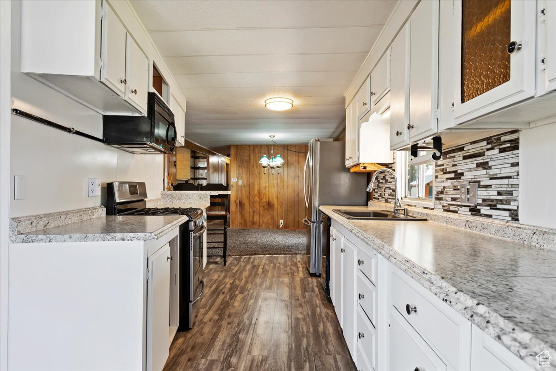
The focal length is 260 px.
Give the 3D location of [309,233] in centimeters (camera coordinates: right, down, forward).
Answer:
(43, 66, 362)

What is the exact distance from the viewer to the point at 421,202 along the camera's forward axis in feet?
7.08

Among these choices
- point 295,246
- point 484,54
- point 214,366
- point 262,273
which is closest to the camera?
point 484,54

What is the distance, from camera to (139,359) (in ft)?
4.11

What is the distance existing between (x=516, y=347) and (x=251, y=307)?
92.1 inches

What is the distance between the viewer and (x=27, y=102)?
1.30 m

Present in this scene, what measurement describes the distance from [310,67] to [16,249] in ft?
7.92

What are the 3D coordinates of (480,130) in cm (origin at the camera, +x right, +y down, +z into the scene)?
(94, -26, 123)

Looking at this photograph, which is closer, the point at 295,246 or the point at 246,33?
the point at 246,33

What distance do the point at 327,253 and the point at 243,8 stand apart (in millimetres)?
2272

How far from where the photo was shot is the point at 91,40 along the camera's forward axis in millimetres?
1295

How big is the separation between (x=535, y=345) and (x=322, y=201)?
9.76 feet

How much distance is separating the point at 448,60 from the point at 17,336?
232cm

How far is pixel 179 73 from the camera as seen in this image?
8.71 ft

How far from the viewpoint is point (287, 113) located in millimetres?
4004

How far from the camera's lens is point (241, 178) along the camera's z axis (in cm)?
696

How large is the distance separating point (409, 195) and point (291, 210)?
4478 mm

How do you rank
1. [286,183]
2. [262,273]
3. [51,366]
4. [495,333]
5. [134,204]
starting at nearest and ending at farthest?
1. [495,333]
2. [51,366]
3. [134,204]
4. [262,273]
5. [286,183]

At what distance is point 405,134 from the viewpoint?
162 cm

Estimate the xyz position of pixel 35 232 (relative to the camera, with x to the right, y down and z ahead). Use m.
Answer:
(-1.16, 0.23, 1.27)

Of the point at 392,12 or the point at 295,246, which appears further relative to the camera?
the point at 295,246

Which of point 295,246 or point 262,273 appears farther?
point 295,246

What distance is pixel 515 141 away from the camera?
122 centimetres
